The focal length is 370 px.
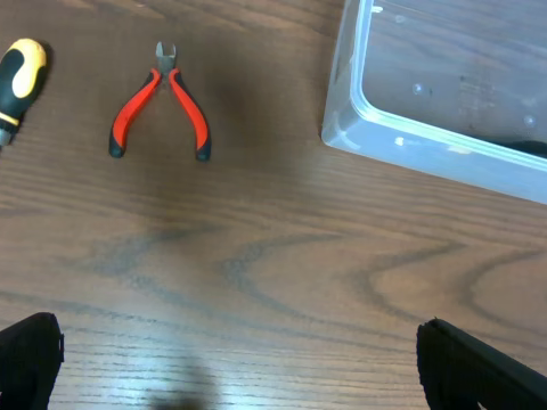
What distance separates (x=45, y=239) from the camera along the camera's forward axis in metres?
0.270

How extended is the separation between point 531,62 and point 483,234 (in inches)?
7.44

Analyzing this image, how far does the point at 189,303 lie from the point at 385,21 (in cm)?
31.9

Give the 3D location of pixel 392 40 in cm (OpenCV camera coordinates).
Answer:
(11.3, -15.8, 36.4)

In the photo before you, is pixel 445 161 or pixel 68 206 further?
pixel 445 161

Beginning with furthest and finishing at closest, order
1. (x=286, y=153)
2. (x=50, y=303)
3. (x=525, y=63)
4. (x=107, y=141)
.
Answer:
(x=525, y=63)
(x=286, y=153)
(x=107, y=141)
(x=50, y=303)

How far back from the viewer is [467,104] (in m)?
0.371

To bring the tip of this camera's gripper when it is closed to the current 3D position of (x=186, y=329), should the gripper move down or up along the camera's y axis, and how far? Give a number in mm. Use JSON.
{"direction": "down", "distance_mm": 63}

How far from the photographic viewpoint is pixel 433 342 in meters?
0.092

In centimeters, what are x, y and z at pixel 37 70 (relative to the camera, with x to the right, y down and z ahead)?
(-18.3, -10.4, 26.9)

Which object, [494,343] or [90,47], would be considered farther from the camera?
[494,343]

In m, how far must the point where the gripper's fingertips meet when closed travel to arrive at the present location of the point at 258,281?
0.209

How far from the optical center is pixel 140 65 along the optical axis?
30.9 centimetres

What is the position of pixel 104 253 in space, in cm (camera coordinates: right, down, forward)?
(-13.2, 3.8, 27.9)

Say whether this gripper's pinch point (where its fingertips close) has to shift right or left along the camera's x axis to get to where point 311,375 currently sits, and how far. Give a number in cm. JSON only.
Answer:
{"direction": "right", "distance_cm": 3.9}

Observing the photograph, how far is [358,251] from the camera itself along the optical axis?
0.325m

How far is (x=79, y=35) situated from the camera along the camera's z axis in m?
0.302

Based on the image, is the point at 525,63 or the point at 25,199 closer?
the point at 25,199

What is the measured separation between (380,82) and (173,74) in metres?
0.189

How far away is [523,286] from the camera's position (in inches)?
14.01

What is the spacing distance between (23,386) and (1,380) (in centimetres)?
1.1

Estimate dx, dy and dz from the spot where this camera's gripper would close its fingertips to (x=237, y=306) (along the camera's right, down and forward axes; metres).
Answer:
(-0.020, 0.048, 0.200)

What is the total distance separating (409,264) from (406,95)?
15.7 cm

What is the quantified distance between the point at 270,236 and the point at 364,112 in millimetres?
124

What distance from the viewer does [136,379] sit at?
10.61 inches

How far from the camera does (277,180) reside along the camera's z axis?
0.320 metres

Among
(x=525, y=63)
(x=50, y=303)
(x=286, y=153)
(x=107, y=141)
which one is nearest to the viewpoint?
(x=50, y=303)
